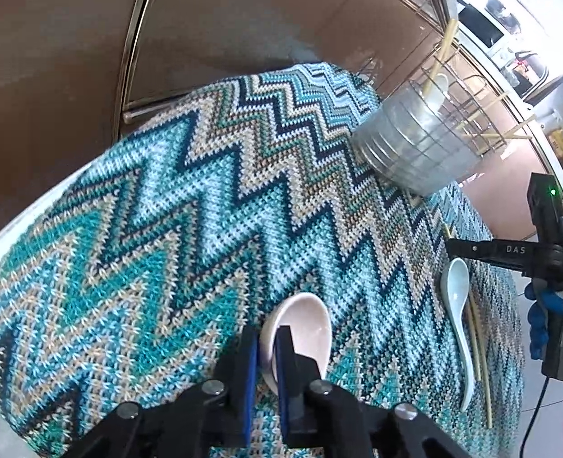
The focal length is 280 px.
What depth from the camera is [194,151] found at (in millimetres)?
160

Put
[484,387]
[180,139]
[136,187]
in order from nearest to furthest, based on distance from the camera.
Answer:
[136,187] < [180,139] < [484,387]

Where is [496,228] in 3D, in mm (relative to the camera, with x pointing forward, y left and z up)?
(991, -984, 34)

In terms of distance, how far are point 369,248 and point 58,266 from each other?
0.197 metres

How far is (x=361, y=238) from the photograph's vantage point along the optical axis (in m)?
0.203

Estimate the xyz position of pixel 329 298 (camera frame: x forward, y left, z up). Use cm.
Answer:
(15.8, -2.8, -4.1)

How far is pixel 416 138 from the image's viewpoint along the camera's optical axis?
0.227 meters

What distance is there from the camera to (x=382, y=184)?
0.269m

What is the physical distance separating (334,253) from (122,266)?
0.417ft

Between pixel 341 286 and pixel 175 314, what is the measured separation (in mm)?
102

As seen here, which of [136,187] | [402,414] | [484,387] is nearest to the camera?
[402,414]

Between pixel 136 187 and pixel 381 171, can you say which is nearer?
pixel 136 187

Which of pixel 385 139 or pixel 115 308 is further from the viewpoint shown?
pixel 385 139

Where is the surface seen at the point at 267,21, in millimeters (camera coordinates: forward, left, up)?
(235, 11, 224)

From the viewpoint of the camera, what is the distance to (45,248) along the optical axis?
0.294 feet

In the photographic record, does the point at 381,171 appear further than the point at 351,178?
Yes

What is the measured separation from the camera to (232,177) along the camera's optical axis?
0.167 m

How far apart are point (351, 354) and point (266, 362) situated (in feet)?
0.213

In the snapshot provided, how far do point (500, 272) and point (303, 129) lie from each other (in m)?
0.448

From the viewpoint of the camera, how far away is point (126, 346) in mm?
93

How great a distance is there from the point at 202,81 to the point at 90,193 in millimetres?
202

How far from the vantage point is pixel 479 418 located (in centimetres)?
18.2

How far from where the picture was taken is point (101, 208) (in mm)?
114
